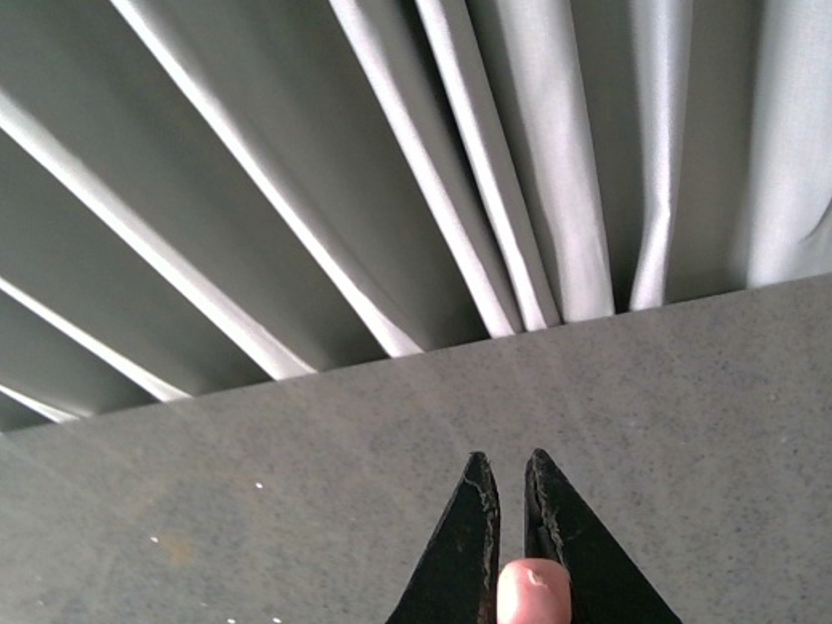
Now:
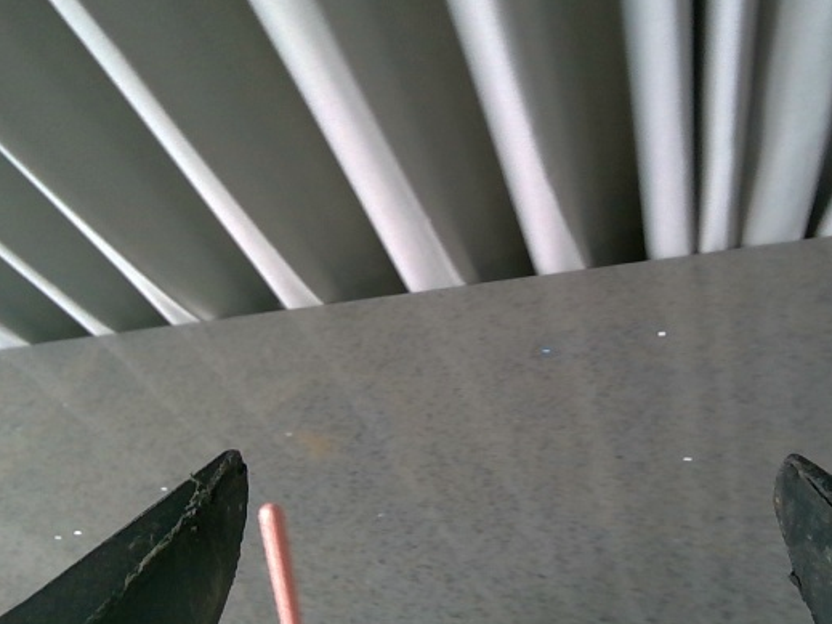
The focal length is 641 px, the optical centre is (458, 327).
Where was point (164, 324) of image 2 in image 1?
[47, 423]
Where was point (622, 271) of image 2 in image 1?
[455, 354]
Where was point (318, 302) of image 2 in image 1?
[186, 395]
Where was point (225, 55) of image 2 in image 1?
[33, 199]
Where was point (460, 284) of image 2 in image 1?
[312, 372]
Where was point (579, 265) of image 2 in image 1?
[417, 349]
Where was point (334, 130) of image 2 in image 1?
[149, 262]
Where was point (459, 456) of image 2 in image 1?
[300, 557]
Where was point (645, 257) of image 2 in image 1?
[482, 335]
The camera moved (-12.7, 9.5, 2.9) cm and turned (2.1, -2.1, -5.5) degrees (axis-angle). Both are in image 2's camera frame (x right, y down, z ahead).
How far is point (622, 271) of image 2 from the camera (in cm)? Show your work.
Match in image 1: (455, 354)
Lens distortion: small
Corrected for the turn = (455, 354) rotated by (-2.1, 2.1, 5.5) degrees = (475, 378)
Disparity in x = 475 − 622 = -147 px
Pixels from centre = 475 − 458 = 17 px
Depth = (focal length × move right − pixels from centre × move ahead) / disparity = (641 × (-12.7) − 17 × 2.9) / (-147) = (-8140.7 − 49.3) / (-147) = -8190 / (-147) = 55.7 cm
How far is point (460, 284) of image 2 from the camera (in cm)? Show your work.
Match in image 1: (312, 372)
Lens distortion: small
Corrected for the turn = (312, 372) rotated by (-2.1, 2.1, 5.5) degrees = (331, 382)
Disparity in x = 331 − 460 = -129 px
Pixels from centre = 331 − 458 = -127 px
Depth = (focal length × move right − pixels from centre × move ahead) / disparity = (641 × (-12.7) − (-127) × 2.9) / (-129) = (-8140.7 − (-368.3)) / (-129) = -7772.4 / (-129) = 60.3 cm
